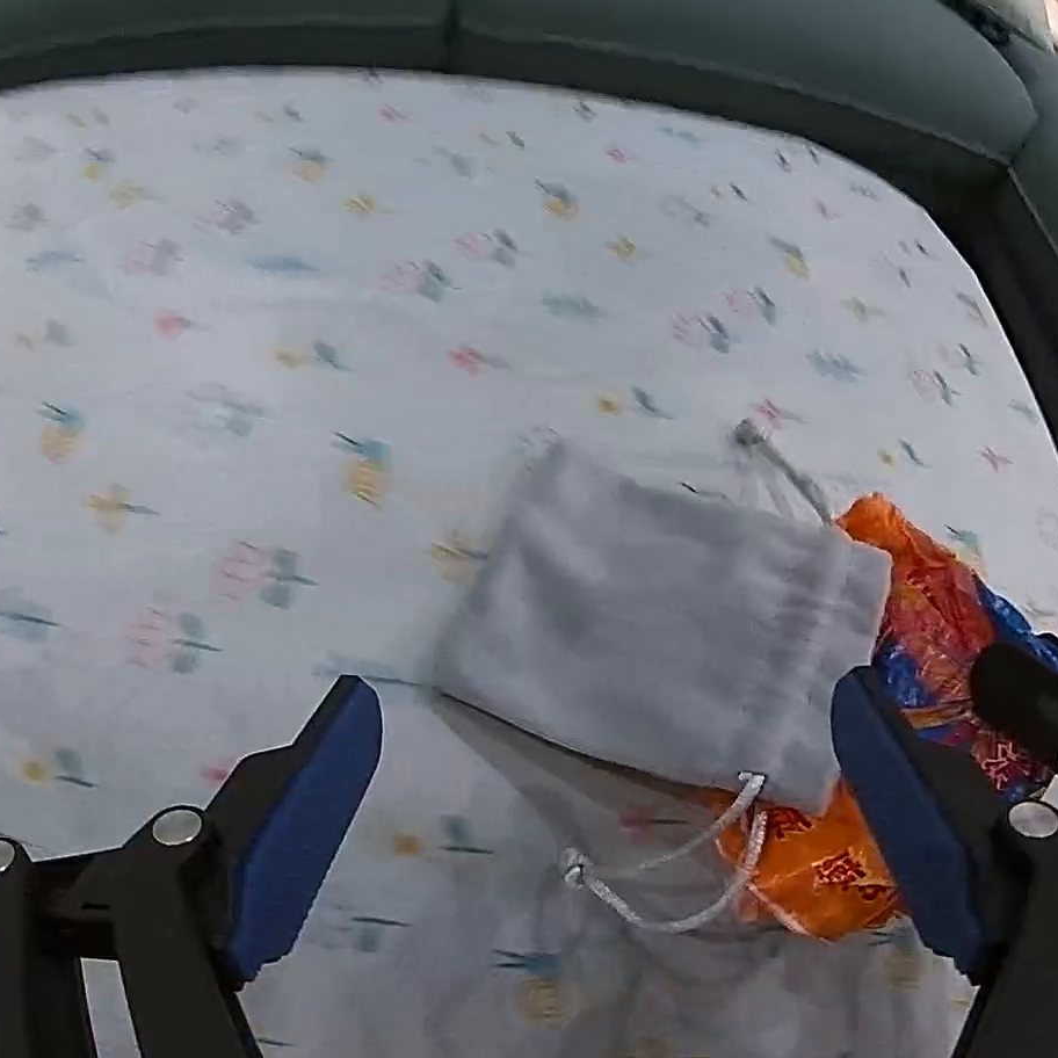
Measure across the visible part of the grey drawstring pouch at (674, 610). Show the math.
True span ≈ 6.6 cm
Edges: (620, 764), (714, 500)
Apparent span = √((714 − 620)² + (764 − 500)²) = 280 px
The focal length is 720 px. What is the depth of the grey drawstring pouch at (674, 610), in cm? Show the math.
Depth = focal length × true span / apparent span = 720 × 6.6 / 280 = 17.0 cm
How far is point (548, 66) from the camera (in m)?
0.610
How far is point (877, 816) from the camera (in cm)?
8.9
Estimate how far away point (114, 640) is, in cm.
14.5
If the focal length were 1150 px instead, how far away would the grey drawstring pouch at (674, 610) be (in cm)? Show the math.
Depth = focal length × true span / apparent span = 1150 × 6.6 / 280 = 27.1 cm
